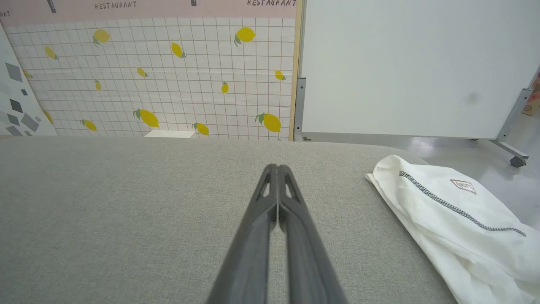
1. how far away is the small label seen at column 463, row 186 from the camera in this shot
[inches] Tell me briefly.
Estimated at 11.3 inches.
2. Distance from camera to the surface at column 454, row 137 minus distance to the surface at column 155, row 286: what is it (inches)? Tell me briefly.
By about 38.2 inches.
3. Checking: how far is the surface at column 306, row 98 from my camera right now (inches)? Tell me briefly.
I'd say 42.2 inches.
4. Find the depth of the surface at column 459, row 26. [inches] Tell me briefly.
34.1 inches from the camera.
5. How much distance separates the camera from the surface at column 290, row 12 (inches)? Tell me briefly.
The camera is 29.3 inches from the surface at column 290, row 12.
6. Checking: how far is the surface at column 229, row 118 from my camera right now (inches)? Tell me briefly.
The surface at column 229, row 118 sits about 38.4 inches away.
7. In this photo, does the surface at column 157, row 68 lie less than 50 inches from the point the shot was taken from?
yes
